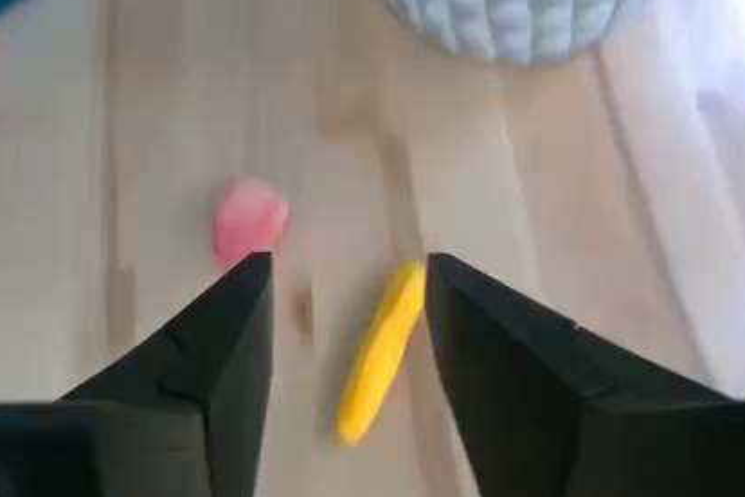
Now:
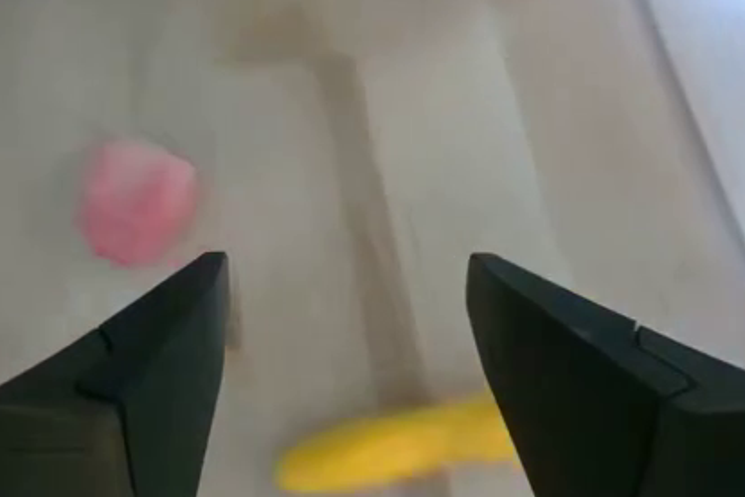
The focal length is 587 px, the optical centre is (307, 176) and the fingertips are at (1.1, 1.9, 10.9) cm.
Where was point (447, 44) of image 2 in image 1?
[471, 136]
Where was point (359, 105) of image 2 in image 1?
[406, 170]
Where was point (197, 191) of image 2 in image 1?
[288, 219]
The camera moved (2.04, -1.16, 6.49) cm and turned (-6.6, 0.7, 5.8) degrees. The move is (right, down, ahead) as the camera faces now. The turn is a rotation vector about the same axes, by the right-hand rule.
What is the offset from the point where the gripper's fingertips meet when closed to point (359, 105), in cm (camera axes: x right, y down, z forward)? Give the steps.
In image 1: (406, 170)
Lens distortion: small
With the camera's turn undone = (406, 170) rotated by (6.6, -0.7, -5.8) degrees = (395, 92)
Disparity in x = 395 - 359 = 36 px
Pixels from centre = 395 - 307 = 88 px
Depth = (focal length × move right - pixels from centre × move ahead) / disparity = (587 × 2.04 - 88 × 6.49) / 36 = (1197.48 - 571.12) / 36 = 626.36 / 36 = 17.4 cm
Right of the camera = (x - centre x) × depth / focal length = (359 - 307) × 17.4 / 587 = 1.5 cm
Down from the camera = (y - centre y) × depth / focal length = (105 - 176) × 17.4 / 587 = -2.1 cm
From the fingertips = (right, down, depth) - fingertips = (1.5, -2.1, 17.4) - (1.1, 1.9, 10.9) = (0.4, -4.0, 6.5) cm
Between the fingers? no
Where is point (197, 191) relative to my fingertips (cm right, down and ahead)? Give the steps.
In image 1: (288, 219)
Lens distortion: small
With the camera's turn undone = (288, 219) rotated by (6.6, -0.7, -5.8) degrees = (282, 153)
Disparity in x = 282 - 197 = 85 px
Pixels from centre = 282 - 307 = -25 px
Depth = (focal length × move right - pixels from centre × move ahead) / disparity = (587 × 2.04 - (-25) × 6.49) / 85 = (1197.48 - (-162.25)) / 85 = 1359.73 / 85 = 16.0 cm
Right of the camera = (x - centre x) × depth / focal length = (197 - 307) × 16.0 / 587 = -3.0 cm
Down from the camera = (y - centre y) × depth / focal length = (191 - 176) × 16.0 / 587 = 0.4 cm
From the fingertips = (right, down, depth) - fingertips = (-3.0, 0.4, 16.0) - (1.1, 1.9, 10.9) = (-4.1, -1.5, 5.1) cm
Between the fingers? no
